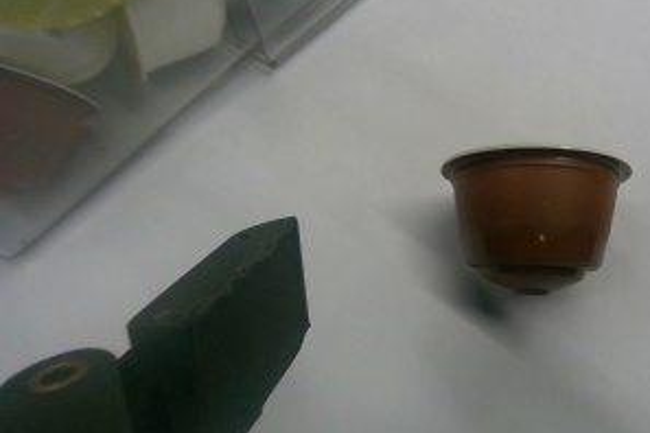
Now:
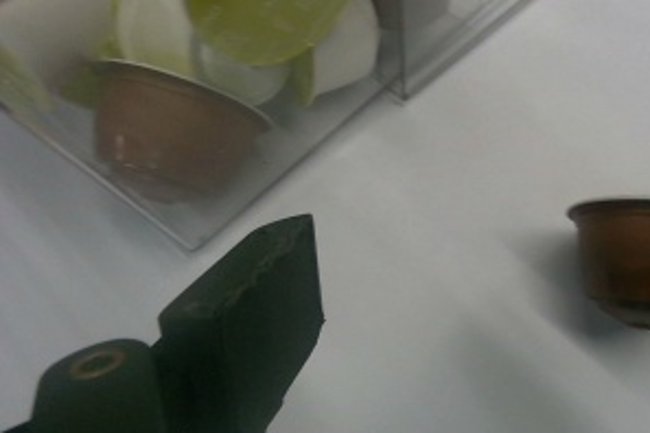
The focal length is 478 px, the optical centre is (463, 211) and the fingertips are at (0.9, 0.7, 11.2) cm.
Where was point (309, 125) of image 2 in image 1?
[161, 103]
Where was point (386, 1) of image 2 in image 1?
out of view
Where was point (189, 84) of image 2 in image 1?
out of view
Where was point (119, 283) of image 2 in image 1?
out of view
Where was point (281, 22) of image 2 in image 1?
out of view
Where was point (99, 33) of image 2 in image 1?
out of view
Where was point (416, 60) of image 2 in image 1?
[284, 21]
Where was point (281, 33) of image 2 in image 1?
out of view
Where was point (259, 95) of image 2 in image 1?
[75, 70]
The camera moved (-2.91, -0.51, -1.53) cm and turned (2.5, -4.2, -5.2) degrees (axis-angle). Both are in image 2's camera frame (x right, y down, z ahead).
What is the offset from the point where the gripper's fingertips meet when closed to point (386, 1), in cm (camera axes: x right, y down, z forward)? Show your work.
In image 1: out of view, so can't triangulate
Depth by eye: about 15.9 cm
Right of the camera = (x - centre x) * depth / focal length = (386 - 463) * 15.9 / 478 = -2.6 cm
Down from the camera = (y - centre y) * depth / focal length = (1 - 211) * 15.9 / 478 = -7.0 cm
Offset = (right, down, depth) - fingertips = (-2.6, -7.0, 15.9) - (0.9, 0.7, 11.2) = (-3.5, -7.7, 4.7) cm
Is that point where the fingertips would close? no
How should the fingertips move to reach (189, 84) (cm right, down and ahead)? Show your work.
In image 1: out of view, so can't triangulate
Depth by eye: about 13.3 cm
Right of the camera = (x - centre x) * depth / focal length = (189 - 463) * 13.3 / 478 = -7.6 cm
Down from the camera = (y - centre y) * depth / focal length = (84 - 211) * 13.3 / 478 = -3.5 cm
Offset = (right, down, depth) - fingertips = (-7.6, -3.5, 13.3) - (0.9, 0.7, 11.2) = (-8.5, -4.2, 2.1) cm
Is that point where the fingertips would close? no
